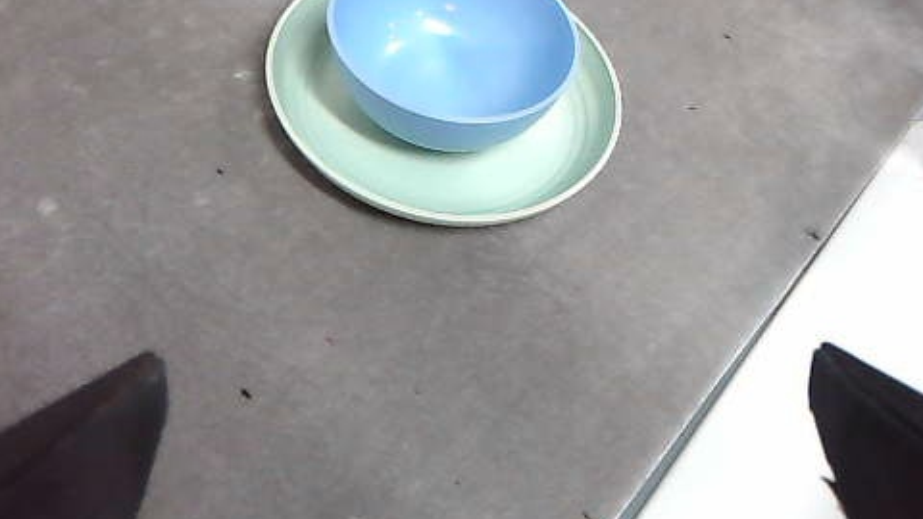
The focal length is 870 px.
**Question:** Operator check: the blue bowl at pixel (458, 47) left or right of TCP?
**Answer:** left

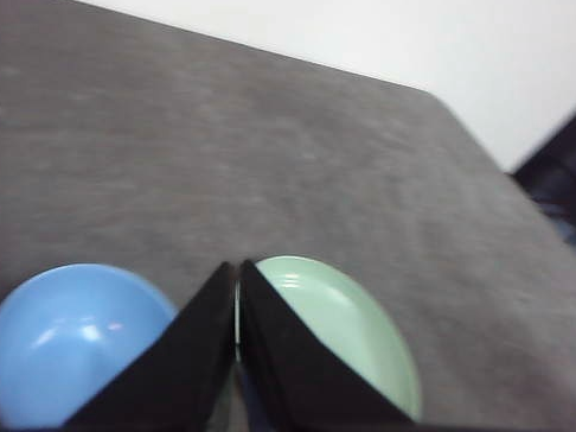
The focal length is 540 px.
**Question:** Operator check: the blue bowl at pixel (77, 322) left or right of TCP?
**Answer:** left

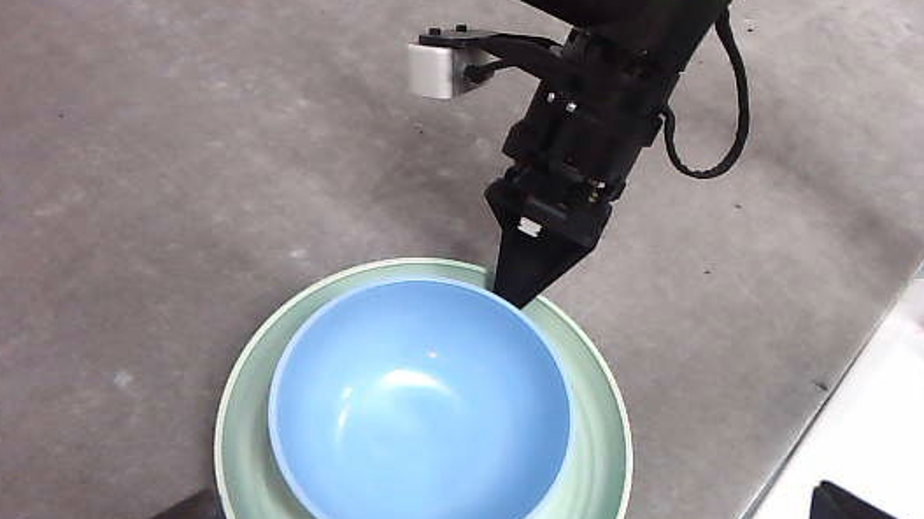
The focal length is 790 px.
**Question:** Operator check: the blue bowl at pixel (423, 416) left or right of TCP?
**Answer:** left

